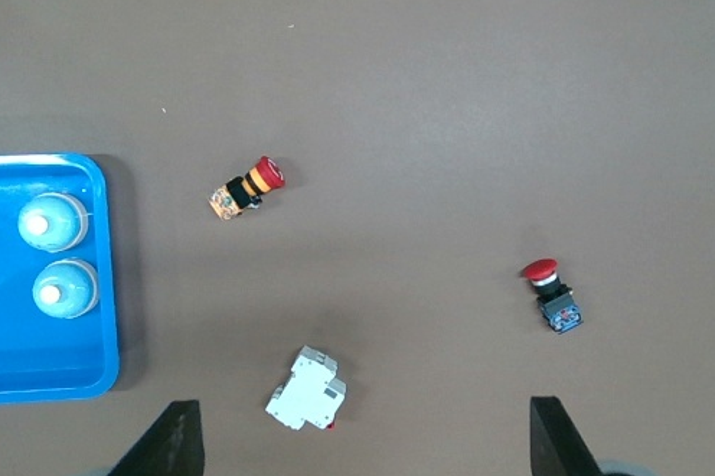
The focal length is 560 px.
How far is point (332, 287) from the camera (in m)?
0.629
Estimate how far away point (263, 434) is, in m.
0.636
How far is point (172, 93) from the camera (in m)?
0.609
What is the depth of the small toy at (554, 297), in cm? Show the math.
Actual size ≈ 8.2 cm
Opposite edges: (536, 261), (570, 328)
Apparent size = sqrt((570 - 536)^2 + (328 - 261)^2) = 75 px
Depth = focal length * actual size / apparent size = 560 * 8.2 / 75 = 61.2 cm
